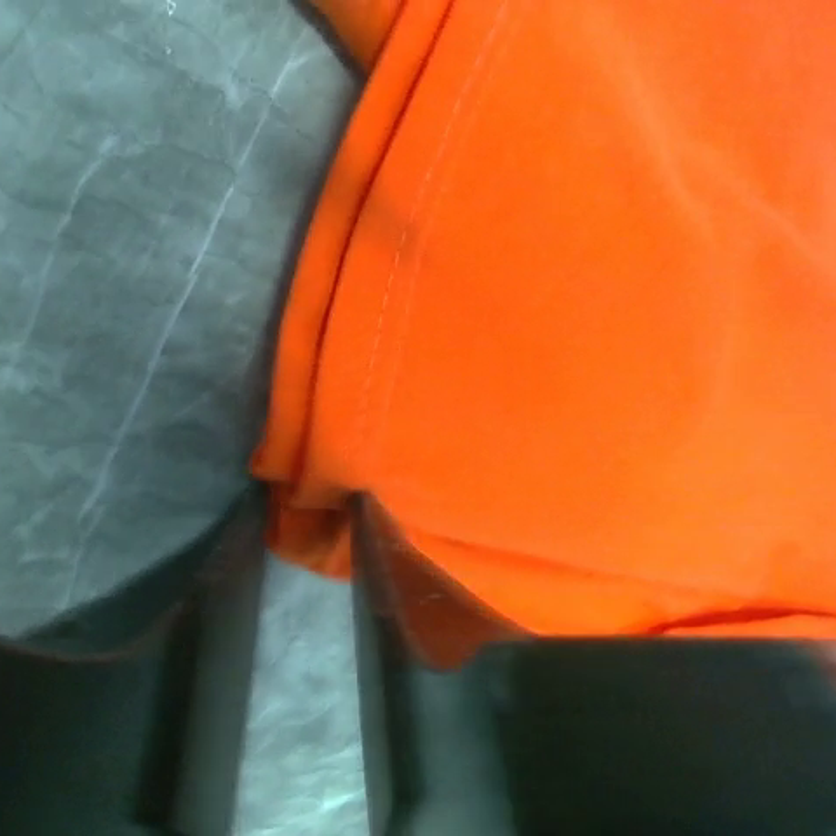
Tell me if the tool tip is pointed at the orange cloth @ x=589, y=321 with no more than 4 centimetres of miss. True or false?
False
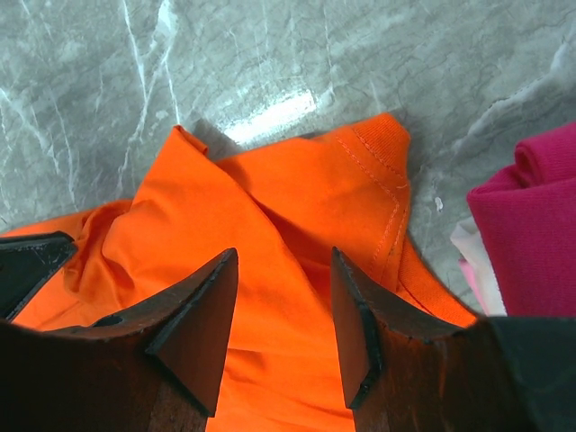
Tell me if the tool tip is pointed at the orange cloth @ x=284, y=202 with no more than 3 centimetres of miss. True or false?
True
